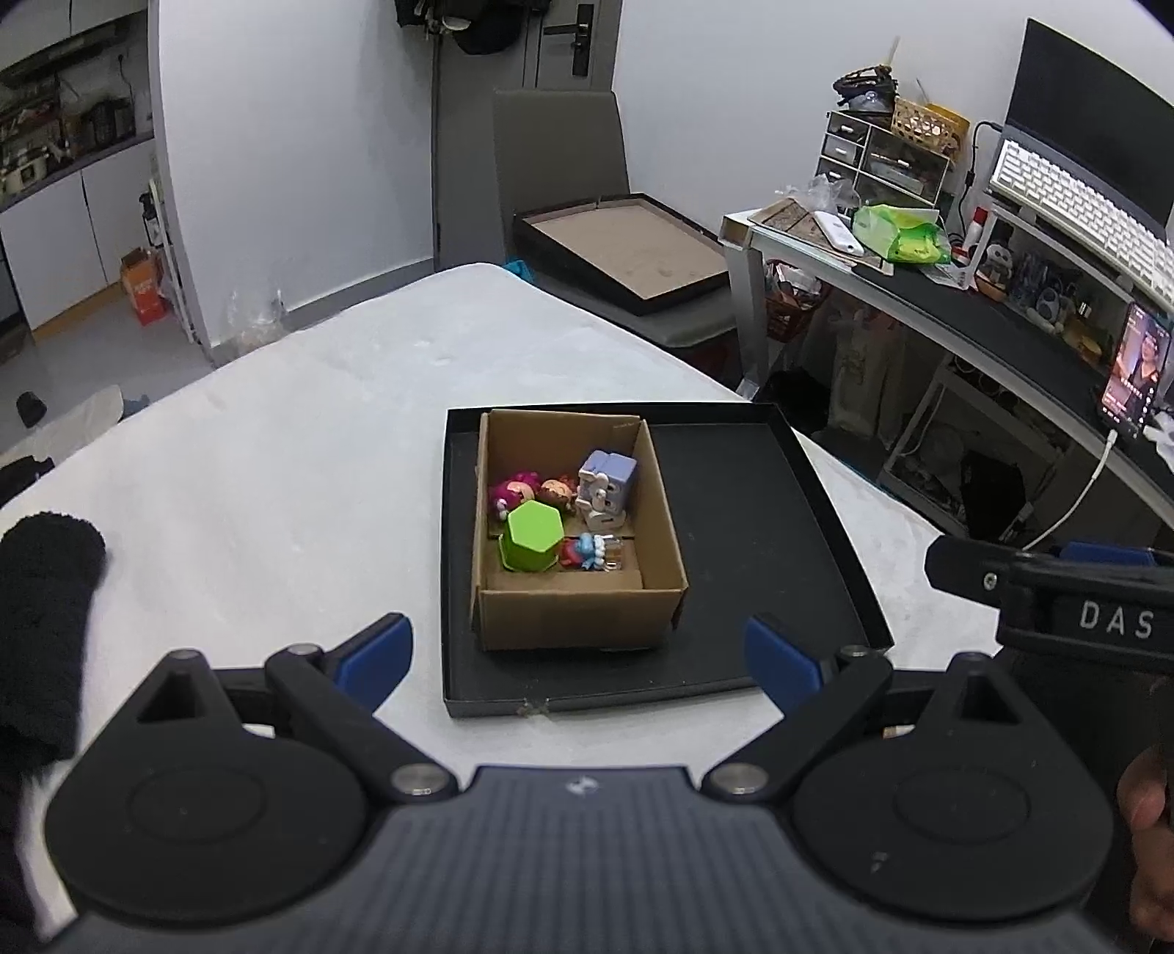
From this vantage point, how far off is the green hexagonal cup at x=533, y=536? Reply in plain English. The green hexagonal cup at x=533, y=536 has a depth from the camera of 44.4 centimeters.
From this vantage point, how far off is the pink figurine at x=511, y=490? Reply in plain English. The pink figurine at x=511, y=490 has a depth from the camera of 48.8 centimeters.
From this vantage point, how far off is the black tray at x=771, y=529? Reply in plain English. The black tray at x=771, y=529 has a depth from the camera of 54.7 centimeters.
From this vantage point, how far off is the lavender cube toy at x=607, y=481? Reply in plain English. The lavender cube toy at x=607, y=481 has a depth from the camera of 47.5 centimeters.
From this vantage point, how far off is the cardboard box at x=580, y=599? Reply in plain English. The cardboard box at x=580, y=599 has a depth from the camera of 36.8 centimeters.
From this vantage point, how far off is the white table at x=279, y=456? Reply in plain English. The white table at x=279, y=456 has a depth from the camera of 56.1 centimeters.
